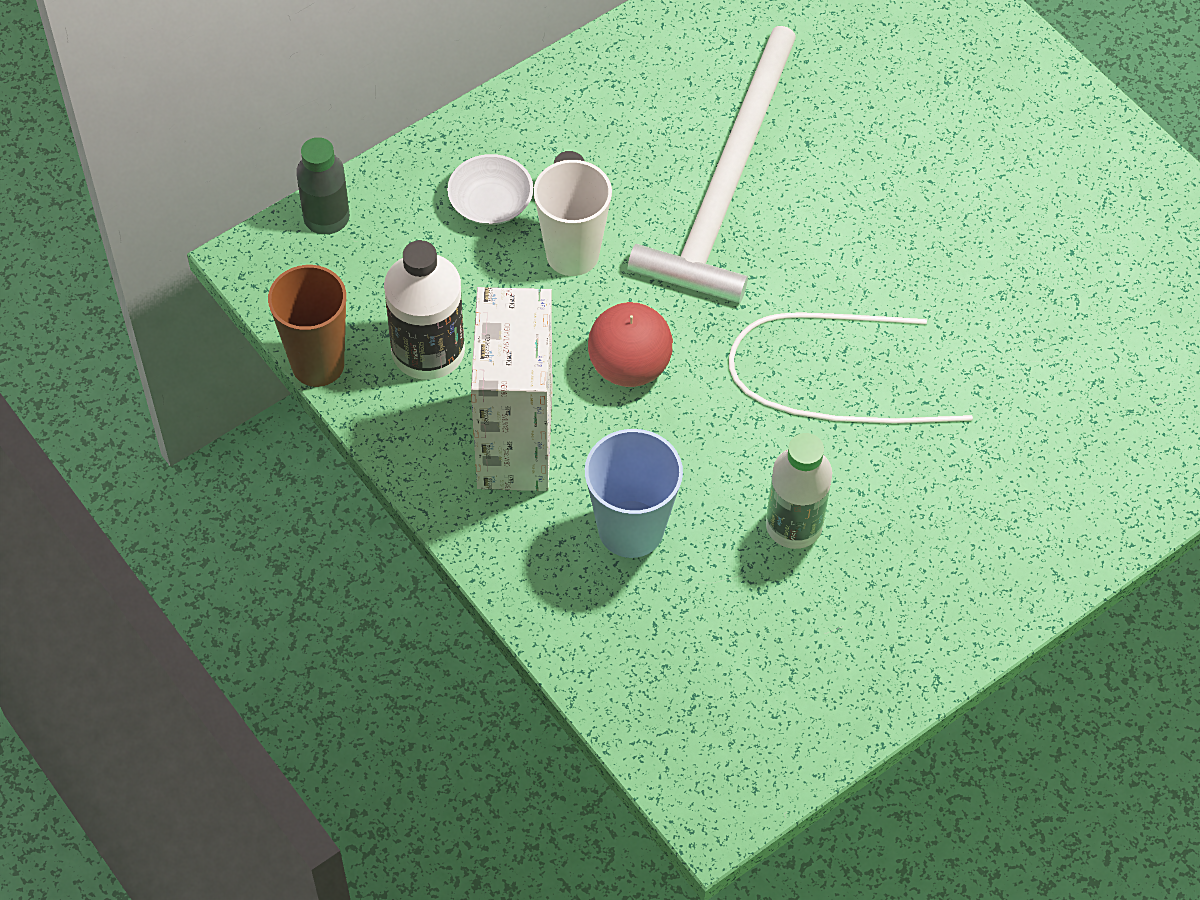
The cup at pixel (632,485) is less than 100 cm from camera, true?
no
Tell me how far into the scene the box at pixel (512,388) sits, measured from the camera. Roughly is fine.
209 cm
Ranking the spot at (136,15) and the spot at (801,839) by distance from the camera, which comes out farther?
the spot at (801,839)
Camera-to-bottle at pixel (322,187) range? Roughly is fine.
232 cm
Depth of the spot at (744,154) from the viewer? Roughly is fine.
241 cm
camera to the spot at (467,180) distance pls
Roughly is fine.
240 cm
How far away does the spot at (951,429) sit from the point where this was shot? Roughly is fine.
228 cm
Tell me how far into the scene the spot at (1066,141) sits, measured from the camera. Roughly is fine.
244 cm
